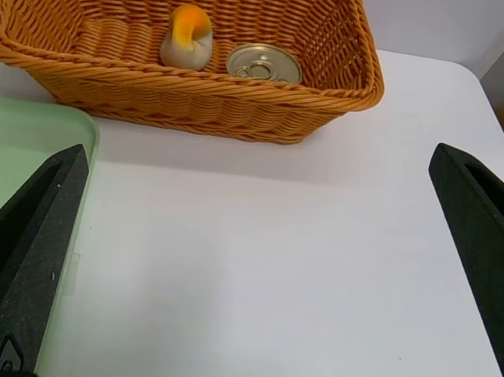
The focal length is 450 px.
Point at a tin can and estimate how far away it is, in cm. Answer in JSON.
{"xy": [264, 62], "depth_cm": 40.0}
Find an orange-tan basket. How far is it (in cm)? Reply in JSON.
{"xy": [200, 110], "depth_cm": 36.1}
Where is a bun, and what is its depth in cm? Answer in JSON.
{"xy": [187, 37], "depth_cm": 39.8}
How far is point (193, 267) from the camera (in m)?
0.322
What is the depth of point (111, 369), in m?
0.271
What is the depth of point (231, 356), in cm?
28.7
